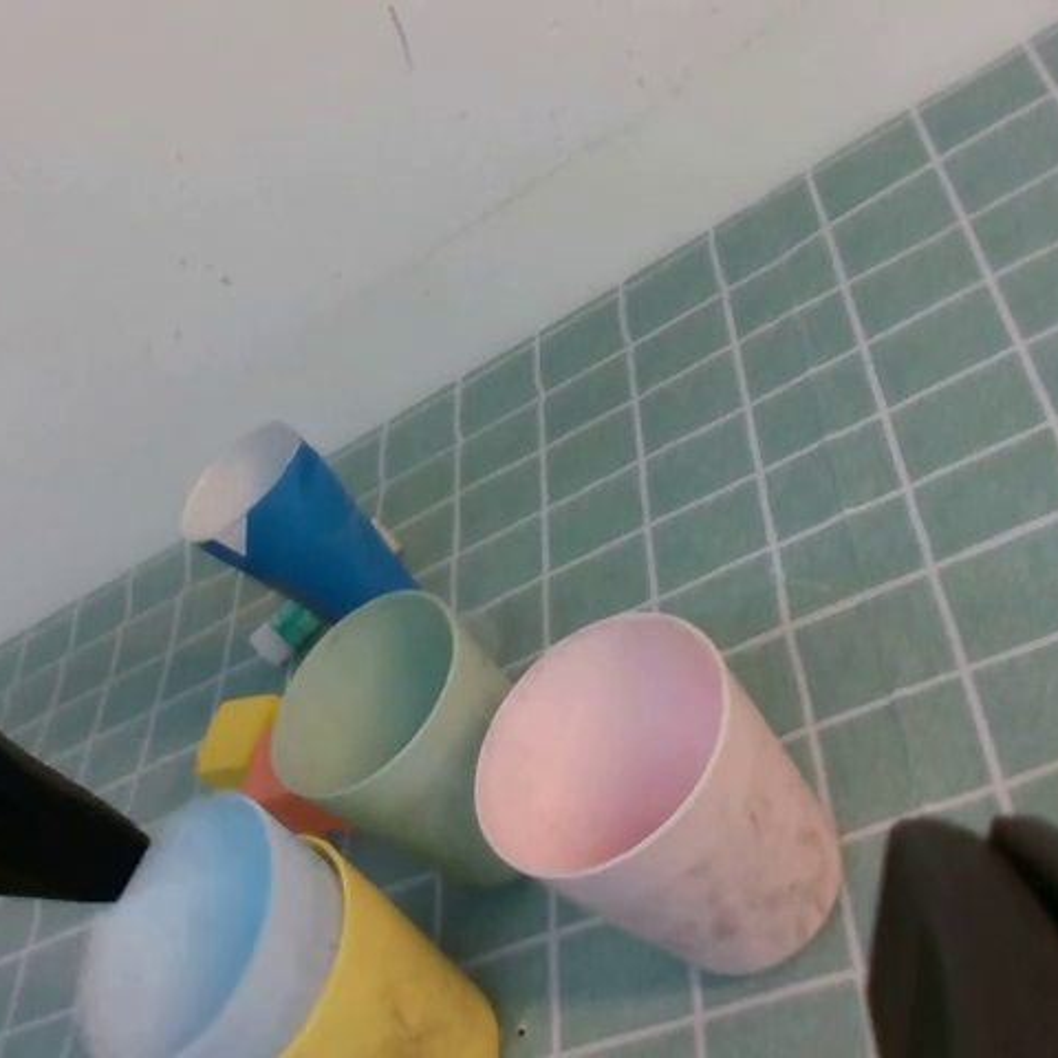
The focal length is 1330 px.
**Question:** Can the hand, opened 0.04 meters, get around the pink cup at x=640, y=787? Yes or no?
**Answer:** no

